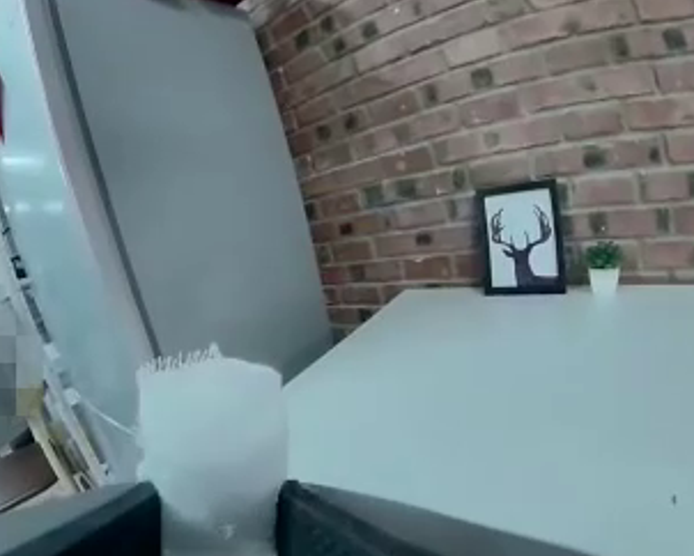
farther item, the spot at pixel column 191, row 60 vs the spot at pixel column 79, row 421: spot at pixel column 79, row 421
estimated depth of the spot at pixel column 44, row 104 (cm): 33.6
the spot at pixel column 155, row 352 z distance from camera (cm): 46.4
